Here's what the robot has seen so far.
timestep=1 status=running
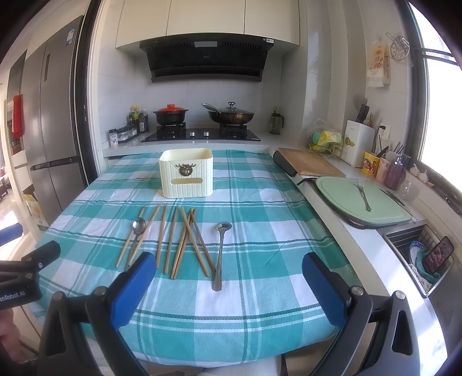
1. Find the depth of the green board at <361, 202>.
42.3 cm.
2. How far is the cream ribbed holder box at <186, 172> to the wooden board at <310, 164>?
48.1 cm.
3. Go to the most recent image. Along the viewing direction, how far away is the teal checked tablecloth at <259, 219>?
47.0 cm.
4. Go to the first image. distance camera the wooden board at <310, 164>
65.5 cm.
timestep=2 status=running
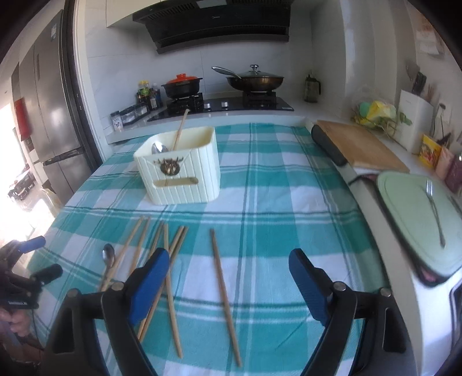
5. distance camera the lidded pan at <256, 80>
70.8 cm.
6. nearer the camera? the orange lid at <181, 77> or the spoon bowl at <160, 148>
The spoon bowl.
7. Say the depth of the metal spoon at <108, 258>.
25.8 cm.
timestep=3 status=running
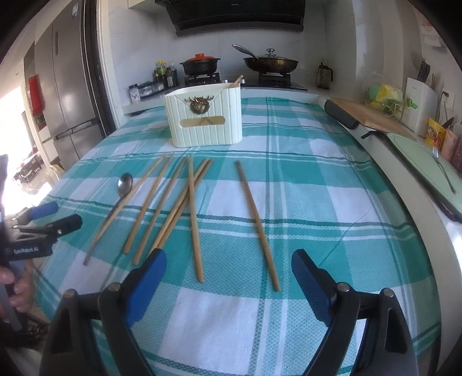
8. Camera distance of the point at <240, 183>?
27.1 cm.
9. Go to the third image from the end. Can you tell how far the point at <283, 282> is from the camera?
30.0 cm.
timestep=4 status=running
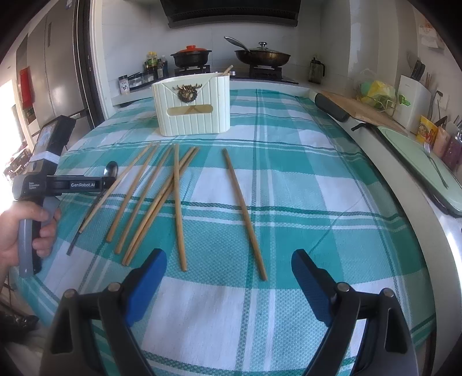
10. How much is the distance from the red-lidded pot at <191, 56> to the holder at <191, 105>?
76.7 cm.
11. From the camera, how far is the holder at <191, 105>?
31.3 cm.
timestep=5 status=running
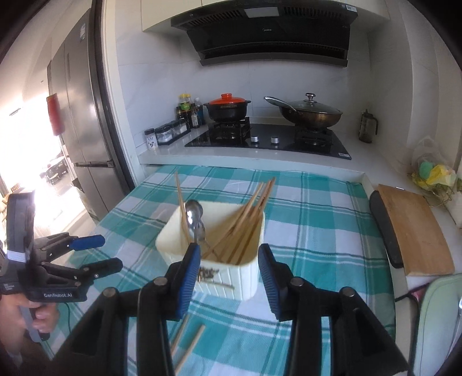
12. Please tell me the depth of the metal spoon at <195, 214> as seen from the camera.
33.5 cm.
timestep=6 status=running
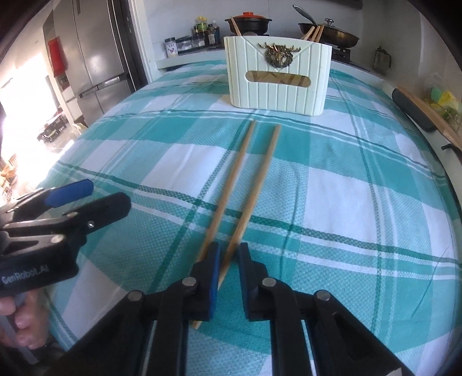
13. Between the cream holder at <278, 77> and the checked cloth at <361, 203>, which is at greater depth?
The cream holder.
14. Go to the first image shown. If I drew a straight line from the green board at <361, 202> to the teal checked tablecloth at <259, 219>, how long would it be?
31.8 cm.
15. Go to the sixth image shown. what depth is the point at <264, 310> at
6.5 cm.
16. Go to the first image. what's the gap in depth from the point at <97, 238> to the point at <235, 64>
67.9 cm.
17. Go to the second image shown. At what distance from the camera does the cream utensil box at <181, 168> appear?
31.6 cm.
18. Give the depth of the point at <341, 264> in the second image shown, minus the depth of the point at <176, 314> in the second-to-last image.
16.1 cm.
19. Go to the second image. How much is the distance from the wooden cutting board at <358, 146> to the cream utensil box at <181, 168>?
45.3 cm.
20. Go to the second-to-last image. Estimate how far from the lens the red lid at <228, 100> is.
78.3 cm.
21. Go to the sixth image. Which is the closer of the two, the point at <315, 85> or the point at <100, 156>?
The point at <315, 85>.
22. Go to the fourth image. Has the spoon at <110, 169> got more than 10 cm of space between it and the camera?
Yep.
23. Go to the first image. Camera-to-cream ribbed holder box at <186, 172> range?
50.2 cm.
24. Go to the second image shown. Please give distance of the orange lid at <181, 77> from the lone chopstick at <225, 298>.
105.2 cm.
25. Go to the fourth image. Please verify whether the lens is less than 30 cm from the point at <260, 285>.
Yep.
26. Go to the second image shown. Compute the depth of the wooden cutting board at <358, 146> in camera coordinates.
37.1 cm.
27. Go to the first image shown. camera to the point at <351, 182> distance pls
54.5 cm.
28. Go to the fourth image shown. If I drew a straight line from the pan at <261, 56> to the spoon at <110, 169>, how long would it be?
88.2 cm.
